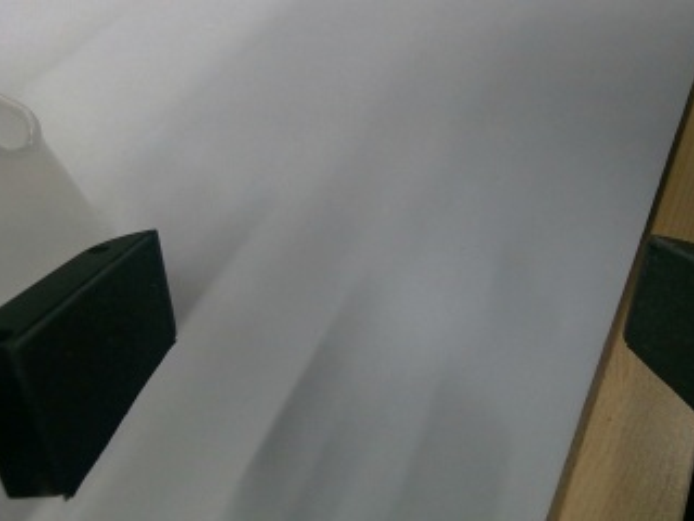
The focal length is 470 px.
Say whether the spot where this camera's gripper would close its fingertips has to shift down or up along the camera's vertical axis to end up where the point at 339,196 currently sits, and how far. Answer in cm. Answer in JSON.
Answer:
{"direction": "up", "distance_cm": 2.5}

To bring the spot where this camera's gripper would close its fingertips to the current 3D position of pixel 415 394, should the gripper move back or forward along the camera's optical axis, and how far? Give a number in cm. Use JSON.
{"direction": "forward", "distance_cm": 2.0}

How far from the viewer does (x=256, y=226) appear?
6.68 inches

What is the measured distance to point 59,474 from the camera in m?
0.064

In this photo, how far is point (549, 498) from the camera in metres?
0.113

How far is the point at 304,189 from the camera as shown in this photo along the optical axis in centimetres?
17.6

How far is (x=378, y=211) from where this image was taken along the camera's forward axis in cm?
16.7

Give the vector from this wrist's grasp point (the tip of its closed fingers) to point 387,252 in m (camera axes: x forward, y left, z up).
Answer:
(0.046, 0.001, 0.005)

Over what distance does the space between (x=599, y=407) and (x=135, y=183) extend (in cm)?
17.9

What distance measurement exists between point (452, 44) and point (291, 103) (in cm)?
7.8

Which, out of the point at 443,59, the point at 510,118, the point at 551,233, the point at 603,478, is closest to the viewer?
the point at 603,478

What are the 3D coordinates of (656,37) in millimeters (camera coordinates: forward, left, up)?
(197, -134, 96)

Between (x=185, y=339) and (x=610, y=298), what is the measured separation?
5.17 inches

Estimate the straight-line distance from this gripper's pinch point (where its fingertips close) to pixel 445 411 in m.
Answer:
0.044

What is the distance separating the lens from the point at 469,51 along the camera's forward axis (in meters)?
0.207

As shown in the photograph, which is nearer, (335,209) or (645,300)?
(645,300)

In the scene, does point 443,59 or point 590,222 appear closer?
point 590,222

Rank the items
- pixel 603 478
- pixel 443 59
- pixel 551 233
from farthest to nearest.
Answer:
1. pixel 443 59
2. pixel 551 233
3. pixel 603 478

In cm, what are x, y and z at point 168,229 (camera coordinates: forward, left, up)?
(17.4, 6.5, 1.1)

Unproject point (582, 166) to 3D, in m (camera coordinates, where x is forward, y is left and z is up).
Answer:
(0.166, -0.085, 0.034)

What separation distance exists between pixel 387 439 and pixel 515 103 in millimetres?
139

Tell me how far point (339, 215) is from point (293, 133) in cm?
4.8

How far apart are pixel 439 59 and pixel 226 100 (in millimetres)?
95

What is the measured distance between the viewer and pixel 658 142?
168mm

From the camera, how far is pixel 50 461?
6.3cm

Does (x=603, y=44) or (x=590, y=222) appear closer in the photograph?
(x=590, y=222)

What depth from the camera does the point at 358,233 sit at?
0.534 feet
